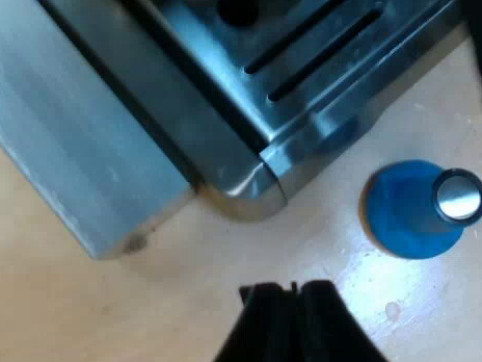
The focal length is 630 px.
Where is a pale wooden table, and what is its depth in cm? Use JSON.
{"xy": [72, 332], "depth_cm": 31.0}
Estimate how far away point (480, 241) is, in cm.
32.8
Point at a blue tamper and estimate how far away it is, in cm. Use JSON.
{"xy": [417, 212], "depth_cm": 28.0}
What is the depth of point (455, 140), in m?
0.334
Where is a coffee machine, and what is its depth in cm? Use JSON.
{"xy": [248, 181], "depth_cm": 27.0}
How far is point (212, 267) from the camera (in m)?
0.318
